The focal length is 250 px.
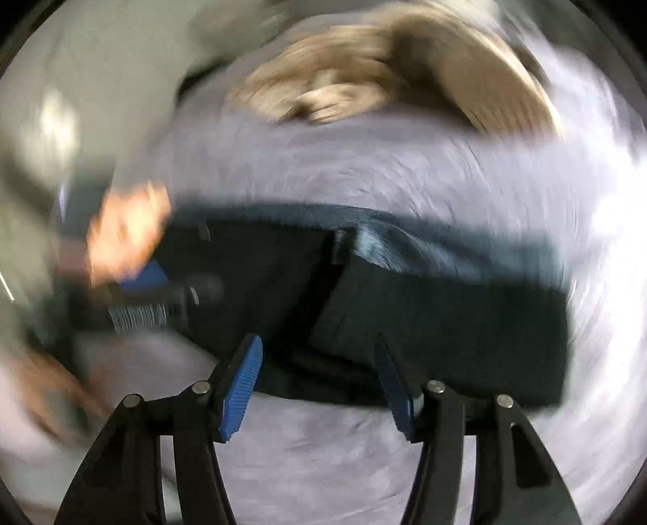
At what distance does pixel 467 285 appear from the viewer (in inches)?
7.94

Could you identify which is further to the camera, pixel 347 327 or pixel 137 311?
pixel 347 327

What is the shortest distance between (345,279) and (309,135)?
0.928 feet

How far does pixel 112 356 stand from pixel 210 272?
25.3 centimetres

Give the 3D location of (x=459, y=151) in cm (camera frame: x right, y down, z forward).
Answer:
(19.0, -15.7, 28.8)

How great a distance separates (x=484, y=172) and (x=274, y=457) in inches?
16.13

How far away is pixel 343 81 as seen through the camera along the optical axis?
40.5cm

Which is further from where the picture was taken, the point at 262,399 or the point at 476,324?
the point at 262,399

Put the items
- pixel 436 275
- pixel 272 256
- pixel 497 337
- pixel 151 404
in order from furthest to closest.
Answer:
pixel 272 256, pixel 436 275, pixel 497 337, pixel 151 404

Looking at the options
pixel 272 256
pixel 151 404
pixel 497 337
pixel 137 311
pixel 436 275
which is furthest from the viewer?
pixel 272 256

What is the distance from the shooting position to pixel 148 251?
0.336m

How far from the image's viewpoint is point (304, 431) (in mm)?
189

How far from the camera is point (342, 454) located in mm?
169

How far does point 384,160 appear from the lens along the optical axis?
307 millimetres

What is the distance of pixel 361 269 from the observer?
0.690 feet

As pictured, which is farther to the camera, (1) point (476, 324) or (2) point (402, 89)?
(2) point (402, 89)

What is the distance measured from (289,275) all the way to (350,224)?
0.274 ft

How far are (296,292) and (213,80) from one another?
1030mm

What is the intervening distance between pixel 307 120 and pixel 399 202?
0.258 metres

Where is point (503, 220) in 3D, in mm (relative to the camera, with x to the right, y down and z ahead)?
(200, -50, 223)

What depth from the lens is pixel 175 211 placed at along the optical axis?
361mm

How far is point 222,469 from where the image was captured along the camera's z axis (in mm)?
182

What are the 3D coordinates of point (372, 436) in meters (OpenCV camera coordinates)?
(0.043, 0.146, 0.170)
